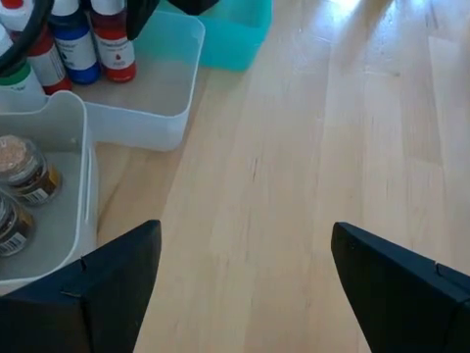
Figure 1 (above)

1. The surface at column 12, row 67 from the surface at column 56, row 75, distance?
6.0 centimetres
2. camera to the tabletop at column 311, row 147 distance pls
34.8 centimetres
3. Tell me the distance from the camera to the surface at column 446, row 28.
49.1 centimetres
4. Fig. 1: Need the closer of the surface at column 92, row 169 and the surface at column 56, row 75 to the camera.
the surface at column 92, row 169
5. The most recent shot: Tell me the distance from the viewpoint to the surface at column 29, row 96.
26.5 centimetres
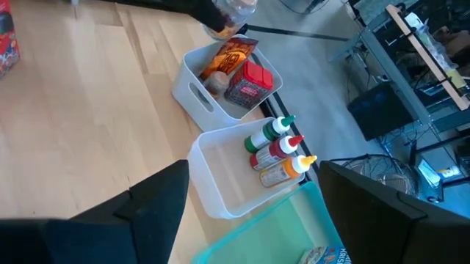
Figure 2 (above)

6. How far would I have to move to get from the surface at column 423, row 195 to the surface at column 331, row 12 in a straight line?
301.9 centimetres
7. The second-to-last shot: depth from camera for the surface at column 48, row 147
27.7 centimetres
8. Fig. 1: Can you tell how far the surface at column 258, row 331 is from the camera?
25.5 centimetres
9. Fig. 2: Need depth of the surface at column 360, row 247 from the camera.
7.8 centimetres
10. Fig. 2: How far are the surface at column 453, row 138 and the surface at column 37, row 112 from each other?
365.1 centimetres
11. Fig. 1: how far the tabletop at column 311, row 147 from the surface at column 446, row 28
33.4 centimetres
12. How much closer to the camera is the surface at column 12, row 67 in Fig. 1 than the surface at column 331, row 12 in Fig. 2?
368.5 centimetres
